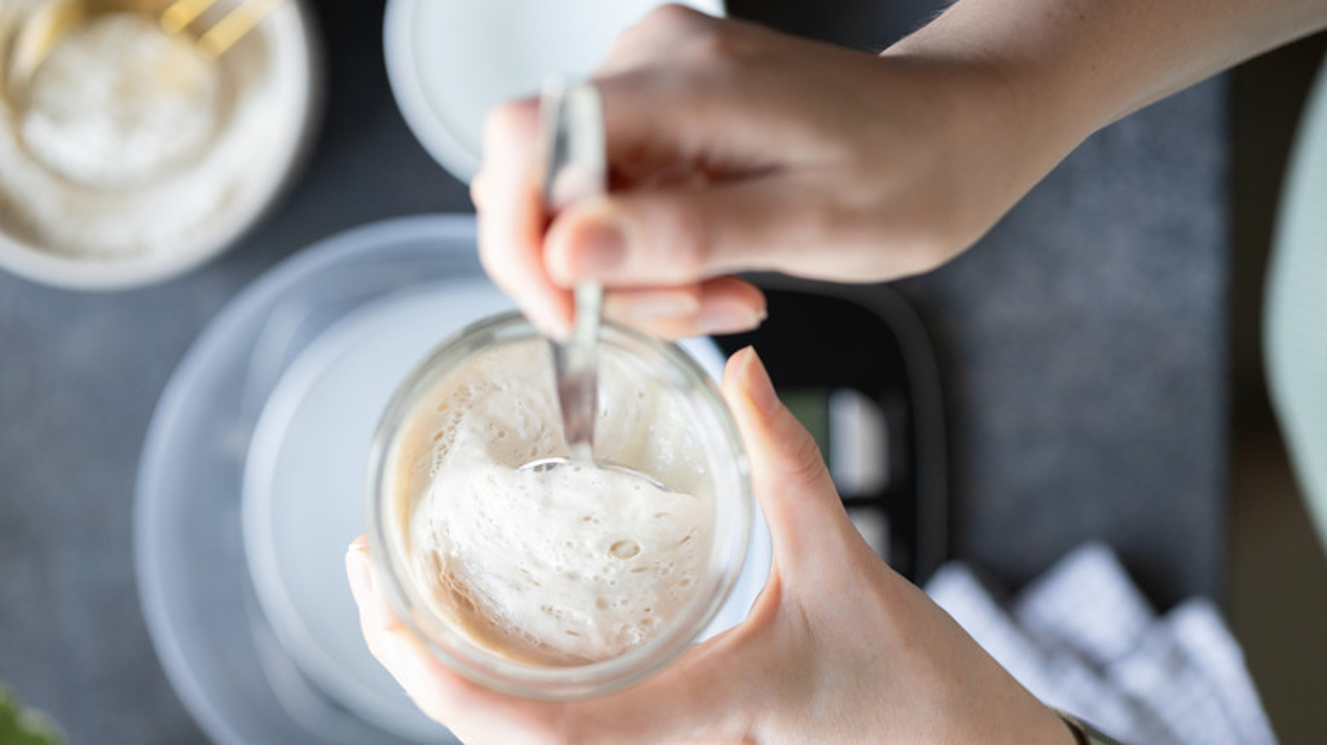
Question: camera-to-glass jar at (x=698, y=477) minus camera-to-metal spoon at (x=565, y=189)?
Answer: 6.8 cm

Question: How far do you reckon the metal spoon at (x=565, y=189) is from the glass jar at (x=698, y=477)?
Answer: 10.2 cm

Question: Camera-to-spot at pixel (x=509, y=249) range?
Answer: 36.1 cm

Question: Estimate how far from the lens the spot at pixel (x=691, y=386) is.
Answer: 40.1 cm

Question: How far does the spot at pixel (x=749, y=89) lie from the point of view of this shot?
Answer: 38.2 cm

